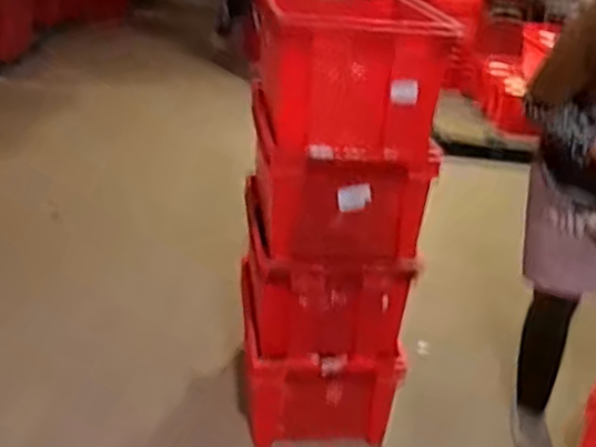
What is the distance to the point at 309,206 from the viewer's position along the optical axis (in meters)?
1.780

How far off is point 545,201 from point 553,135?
266mm

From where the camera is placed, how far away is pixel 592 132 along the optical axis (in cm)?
179.3

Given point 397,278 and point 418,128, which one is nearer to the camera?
point 418,128

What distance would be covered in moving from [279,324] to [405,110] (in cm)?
67.3

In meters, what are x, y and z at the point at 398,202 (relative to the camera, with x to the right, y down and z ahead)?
(0.253, -0.053, 1.798)

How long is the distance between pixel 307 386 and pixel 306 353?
0.107 meters

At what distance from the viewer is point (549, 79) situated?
182.3 centimetres

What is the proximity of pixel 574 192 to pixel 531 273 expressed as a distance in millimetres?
285

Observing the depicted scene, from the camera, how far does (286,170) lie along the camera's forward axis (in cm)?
172.3

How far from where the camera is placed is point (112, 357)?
2551 millimetres

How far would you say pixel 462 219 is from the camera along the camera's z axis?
9.092 ft

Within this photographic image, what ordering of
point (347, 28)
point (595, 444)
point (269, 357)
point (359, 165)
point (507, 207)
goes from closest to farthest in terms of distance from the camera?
1. point (347, 28)
2. point (359, 165)
3. point (269, 357)
4. point (595, 444)
5. point (507, 207)

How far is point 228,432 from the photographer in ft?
7.144

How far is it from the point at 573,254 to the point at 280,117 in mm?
965

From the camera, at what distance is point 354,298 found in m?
1.918

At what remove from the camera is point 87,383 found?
96.57 inches

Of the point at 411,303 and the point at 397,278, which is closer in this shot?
the point at 397,278

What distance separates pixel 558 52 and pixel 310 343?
0.996 metres

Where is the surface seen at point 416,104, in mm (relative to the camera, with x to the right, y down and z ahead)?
(278, -277, 1671)

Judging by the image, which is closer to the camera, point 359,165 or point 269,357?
point 359,165

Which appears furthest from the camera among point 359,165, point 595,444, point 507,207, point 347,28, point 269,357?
point 507,207

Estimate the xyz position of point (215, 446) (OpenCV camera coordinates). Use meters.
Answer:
(-0.242, 0.659, 2.153)
